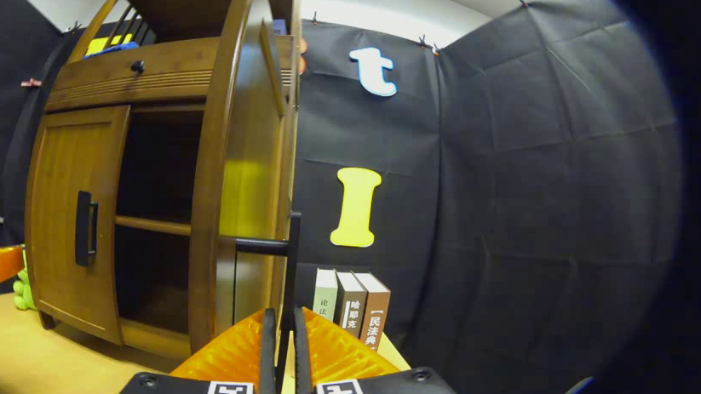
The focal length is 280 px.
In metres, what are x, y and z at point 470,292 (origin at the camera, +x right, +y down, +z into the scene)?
(0.457, 0.383, 0.875)

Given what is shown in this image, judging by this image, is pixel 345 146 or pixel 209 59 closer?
pixel 209 59

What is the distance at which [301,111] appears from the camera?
1031 millimetres

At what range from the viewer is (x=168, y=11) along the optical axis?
1.876 ft

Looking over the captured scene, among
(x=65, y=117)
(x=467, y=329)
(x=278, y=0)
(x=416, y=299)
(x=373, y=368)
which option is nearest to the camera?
(x=373, y=368)

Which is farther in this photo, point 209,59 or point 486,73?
point 486,73

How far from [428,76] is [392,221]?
815mm

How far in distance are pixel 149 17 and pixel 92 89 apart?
598mm

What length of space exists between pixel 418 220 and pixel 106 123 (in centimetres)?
108.4

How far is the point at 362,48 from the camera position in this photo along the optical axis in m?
1.141

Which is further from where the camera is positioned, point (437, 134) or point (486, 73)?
point (437, 134)

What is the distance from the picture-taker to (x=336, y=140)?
1.050 metres

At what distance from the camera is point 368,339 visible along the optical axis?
0.455 metres

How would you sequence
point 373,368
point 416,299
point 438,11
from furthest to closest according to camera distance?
point 438,11, point 416,299, point 373,368

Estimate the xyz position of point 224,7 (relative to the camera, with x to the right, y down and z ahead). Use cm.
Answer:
(-36.5, -72.5, 62.7)

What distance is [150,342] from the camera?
1.125 ft

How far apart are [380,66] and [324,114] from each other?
39.5cm

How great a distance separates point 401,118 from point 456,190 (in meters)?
0.409

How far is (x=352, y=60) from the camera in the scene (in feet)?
3.653

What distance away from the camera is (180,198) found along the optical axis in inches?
24.09

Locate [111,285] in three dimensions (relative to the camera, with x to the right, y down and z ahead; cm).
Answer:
(-38.4, 18.2, 30.2)

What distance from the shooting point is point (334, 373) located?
0.251ft

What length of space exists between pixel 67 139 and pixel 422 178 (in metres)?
1.174
